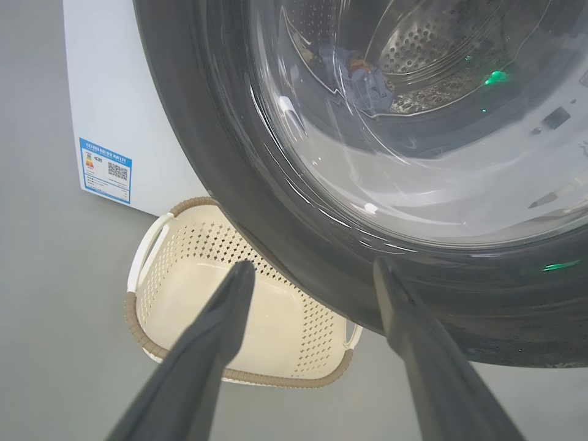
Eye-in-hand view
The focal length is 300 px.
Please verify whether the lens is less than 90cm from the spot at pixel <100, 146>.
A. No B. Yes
B.
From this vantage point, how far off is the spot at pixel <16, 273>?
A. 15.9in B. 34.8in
A.
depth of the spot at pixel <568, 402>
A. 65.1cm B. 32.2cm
A.
